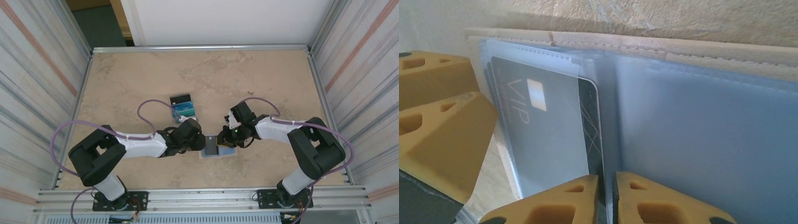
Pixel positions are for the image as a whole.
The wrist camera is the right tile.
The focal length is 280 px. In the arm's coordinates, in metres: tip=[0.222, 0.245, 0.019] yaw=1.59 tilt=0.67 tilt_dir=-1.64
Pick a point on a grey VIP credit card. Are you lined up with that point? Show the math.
Grey VIP credit card: at (551, 123)
Where the gripper would land if it went straight down: (609, 184)
Error right in the picture ≈ -0.030 m
Error up in the picture ≈ 0.012 m
Picture right, in the arm's axes = (cos(yaw), sin(yaw)) = (cos(1.59), sin(1.59)) = (-0.019, 1.000)
Picture up, in the arm's axes = (-sin(yaw), cos(yaw)) = (-1.000, -0.019)
Move = error right × picture right + error up × picture up = -0.030 × (-0.019, 1.000) + 0.012 × (-1.000, -0.019) = (-0.011, -0.030) m
Goal = tip + move = (0.222, 0.245) + (-0.011, -0.030) = (0.211, 0.215) m
Length of the move = √((-0.011)² + (-0.030)²) = 0.032 m
Lined up (within 0.02 m)? 0.032 ≥ 0.02, so no
